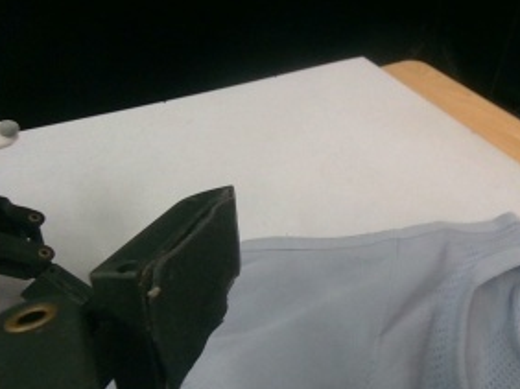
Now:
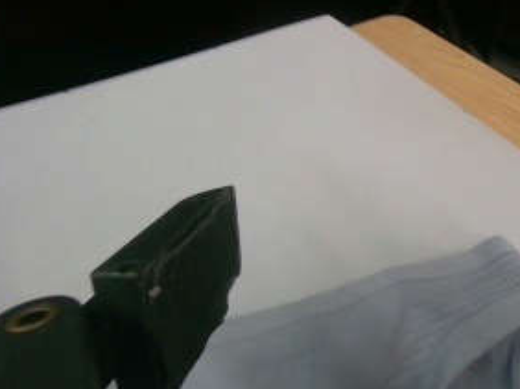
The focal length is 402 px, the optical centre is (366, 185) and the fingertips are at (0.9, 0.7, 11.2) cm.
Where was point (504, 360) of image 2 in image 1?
[507, 293]
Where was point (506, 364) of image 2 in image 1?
[508, 296]
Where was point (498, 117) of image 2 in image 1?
[498, 139]
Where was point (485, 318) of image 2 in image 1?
[494, 257]
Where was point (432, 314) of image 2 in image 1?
[466, 251]
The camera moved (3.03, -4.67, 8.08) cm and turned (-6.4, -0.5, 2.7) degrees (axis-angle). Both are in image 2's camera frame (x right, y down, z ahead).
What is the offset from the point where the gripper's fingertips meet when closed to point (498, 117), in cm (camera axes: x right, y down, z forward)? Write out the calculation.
In image 1: (498, 139)
Lens distortion: small
Corrected for the turn = (498, 139) rotated by (6.4, 0.5, -2.7) degrees = (501, 86)
Parallax in y = 86 - 117 = -31 px
Pixels from centre = 86 - 185 = -99 px
Depth = (focal length * move down - pixels from centre * move ahead) / parallax = (402 * (-4.67) - (-99) * 8.08) / (-31) = (-1877.34 - (-799.92)) / (-31) = -1077.42 / (-31) = 34.8 cm
Right of the camera = (x - centre x) * depth / focal length = (498 - 366) * 34.8 / 402 = 11.4 cm
Down from the camera = (y - centre y) * depth / focal length = (117 - 185) * 34.8 / 402 = -5.9 cm
Offset = (right, down, depth) - fingertips = (11.4, -5.9, 34.8) - (0.9, 0.7, 11.2) = (10.5, -6.6, 23.6) cm
Would closing now pinch that exact spot? no
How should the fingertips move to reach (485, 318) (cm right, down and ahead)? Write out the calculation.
In image 1: (494, 257)
Lens distortion: small
Corrected for the turn = (494, 257) rotated by (6.4, 0.5, -2.7) degrees = (498, 205)
Parallax in y = 205 - 318 = -113 px
Pixels from centre = 205 - 185 = 20 px
Depth = (focal length * move down - pixels from centre * move ahead) / parallax = (402 * (-4.67) - 20 * 8.08) / (-113) = (-1877.34 - 161.6) / (-113) = -2038.94 / (-113) = 18.0 cm
Right of the camera = (x - centre x) * depth / focal length = (485 - 366) * 18.0 / 402 = 5.3 cm
Down from the camera = (y - centre y) * depth / focal length = (318 - 185) * 18.0 / 402 = 6.0 cm
Offset = (right, down, depth) - fingertips = (5.3, 6.0, 18.0) - (0.9, 0.7, 11.2) = (4.4, 5.3, 6.8) cm
Would closing now pinch that exact spot? no
